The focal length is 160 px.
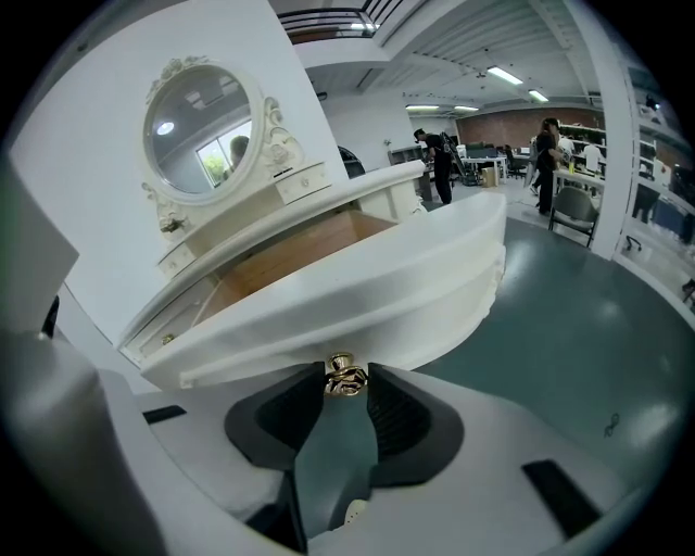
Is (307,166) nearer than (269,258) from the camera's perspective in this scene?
No

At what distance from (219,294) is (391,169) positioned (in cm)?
37.2

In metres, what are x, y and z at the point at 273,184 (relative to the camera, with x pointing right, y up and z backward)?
(-0.226, 0.293, -0.426)

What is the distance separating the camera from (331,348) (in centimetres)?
10.1

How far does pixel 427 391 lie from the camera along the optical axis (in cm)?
6.1

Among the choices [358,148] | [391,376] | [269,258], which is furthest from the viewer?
[358,148]

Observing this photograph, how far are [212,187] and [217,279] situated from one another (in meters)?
0.441

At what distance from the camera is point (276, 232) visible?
0.808 ft

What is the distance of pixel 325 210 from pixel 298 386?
240 millimetres

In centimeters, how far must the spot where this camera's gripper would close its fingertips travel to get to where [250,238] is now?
23.0

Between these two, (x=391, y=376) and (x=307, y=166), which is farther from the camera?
(x=307, y=166)

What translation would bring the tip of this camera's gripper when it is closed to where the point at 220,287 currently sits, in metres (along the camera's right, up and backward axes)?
(-0.226, 0.041, -0.148)

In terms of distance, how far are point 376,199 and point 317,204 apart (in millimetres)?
122

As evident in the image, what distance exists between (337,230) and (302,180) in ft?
0.828

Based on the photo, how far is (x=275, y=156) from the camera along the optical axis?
0.461m

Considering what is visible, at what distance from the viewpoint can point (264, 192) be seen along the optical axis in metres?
0.435

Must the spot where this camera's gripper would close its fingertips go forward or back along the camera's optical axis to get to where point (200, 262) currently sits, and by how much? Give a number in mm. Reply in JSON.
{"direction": "forward", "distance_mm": 122}

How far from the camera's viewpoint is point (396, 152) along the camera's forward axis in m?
2.808

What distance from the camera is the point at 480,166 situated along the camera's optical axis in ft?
10.264

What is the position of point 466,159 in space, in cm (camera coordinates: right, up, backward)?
(331.8, 340.8, -331.2)

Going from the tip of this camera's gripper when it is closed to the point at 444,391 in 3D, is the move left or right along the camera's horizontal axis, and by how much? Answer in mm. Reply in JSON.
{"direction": "right", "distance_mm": 51}

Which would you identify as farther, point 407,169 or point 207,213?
point 207,213

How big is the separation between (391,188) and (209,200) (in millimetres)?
616

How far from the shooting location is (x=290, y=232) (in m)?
0.302

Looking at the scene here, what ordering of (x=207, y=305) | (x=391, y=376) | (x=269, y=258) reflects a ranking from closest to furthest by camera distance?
(x=391, y=376) → (x=207, y=305) → (x=269, y=258)

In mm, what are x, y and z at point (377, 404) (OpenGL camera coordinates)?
(18, -74, -83)

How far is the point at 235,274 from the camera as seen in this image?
0.297 metres
